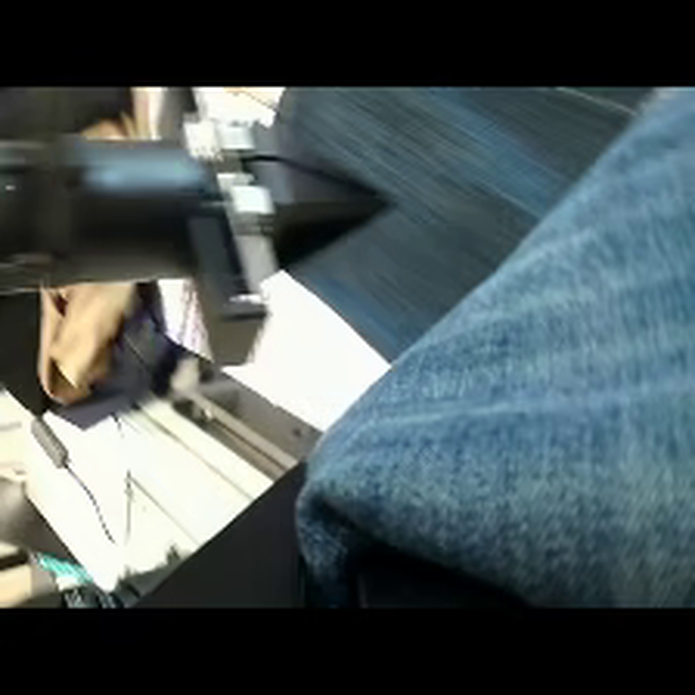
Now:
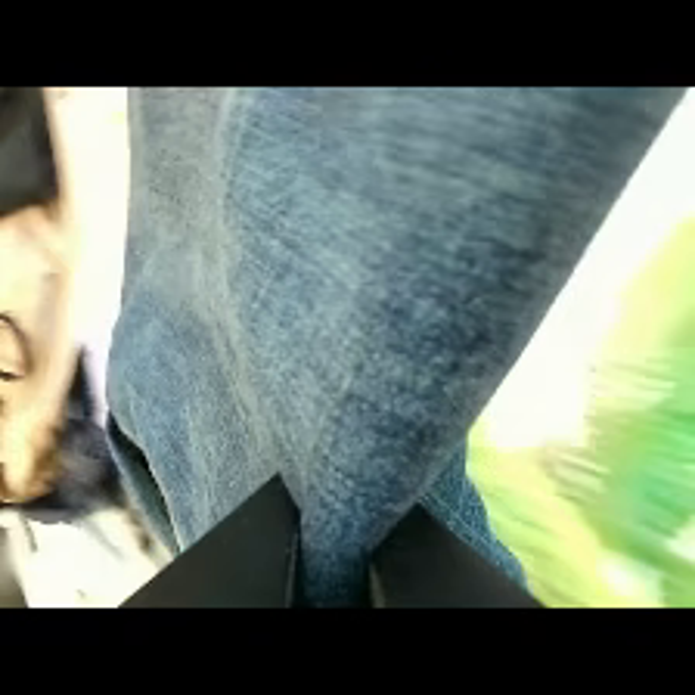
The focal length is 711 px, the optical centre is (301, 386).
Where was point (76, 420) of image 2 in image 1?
[144, 313]
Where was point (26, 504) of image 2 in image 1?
[79, 398]
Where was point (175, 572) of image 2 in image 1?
on the gripper
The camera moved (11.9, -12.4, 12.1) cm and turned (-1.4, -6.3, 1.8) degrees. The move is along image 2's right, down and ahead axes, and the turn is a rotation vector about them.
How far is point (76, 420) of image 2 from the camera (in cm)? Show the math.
Same point in image 1: (144, 313)
Lens distortion: small
Corrected for the turn = (144, 313) rotated by (1.4, 6.3, -1.8) degrees = (222, 301)
Parallax in x = 222 - 76 = 146 px
Pixels from centre = 222 - 301 = -79 px
Depth = (focal length * move right - pixels from centre * move ahead) / parallax = (711 * 11.9 - (-79) * 12.1) / 146 = (8460.9 - (-955.9)) / 146 = 9416.8 / 146 = 64.5 cm
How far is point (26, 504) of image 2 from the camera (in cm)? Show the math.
Same point in image 1: (79, 398)
Lens distortion: small
Corrected for the turn = (79, 398) rotated by (1.4, 6.3, -1.8) degrees = (163, 386)
Parallax in x = 163 - 26 = 137 px
Pixels from centre = 163 - 301 = -138 px
Depth = (focal length * move right - pixels from centre * move ahead) / parallax = (711 * 11.9 - (-138) * 12.1) / 137 = (8460.9 - (-1669.8)) / 137 = 10130.7 / 137 = 73.9 cm
